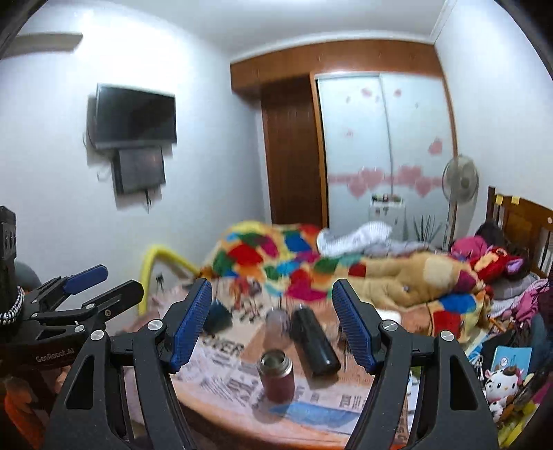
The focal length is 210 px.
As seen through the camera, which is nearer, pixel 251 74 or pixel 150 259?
pixel 150 259

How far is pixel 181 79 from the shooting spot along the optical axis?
1.538 metres

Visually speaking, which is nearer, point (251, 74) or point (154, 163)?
point (154, 163)

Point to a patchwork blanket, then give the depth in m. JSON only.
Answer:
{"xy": [277, 256], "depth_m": 1.139}

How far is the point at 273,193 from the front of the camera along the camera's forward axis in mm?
3223

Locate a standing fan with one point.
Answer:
[460,180]

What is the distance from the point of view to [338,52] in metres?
1.686

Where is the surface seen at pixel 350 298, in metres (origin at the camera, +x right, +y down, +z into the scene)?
(0.039, 0.034, 0.095)

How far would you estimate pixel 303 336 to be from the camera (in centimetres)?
43.6

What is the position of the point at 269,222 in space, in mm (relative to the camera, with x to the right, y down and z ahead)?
(3, -106, 3354)

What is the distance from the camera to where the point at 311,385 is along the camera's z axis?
13.75 inches

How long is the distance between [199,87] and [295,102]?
57.94 inches

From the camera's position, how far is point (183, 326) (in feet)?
0.253

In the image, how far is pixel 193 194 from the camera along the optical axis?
1.885 metres

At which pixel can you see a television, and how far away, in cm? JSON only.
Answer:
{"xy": [136, 117], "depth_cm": 113.4}

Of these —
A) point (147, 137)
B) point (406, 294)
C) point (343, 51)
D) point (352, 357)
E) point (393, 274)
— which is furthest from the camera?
point (343, 51)

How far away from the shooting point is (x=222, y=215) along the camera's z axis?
91.45 inches

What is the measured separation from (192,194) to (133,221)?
0.682 meters

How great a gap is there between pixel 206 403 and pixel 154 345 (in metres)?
0.414

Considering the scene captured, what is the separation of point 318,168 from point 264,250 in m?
2.089
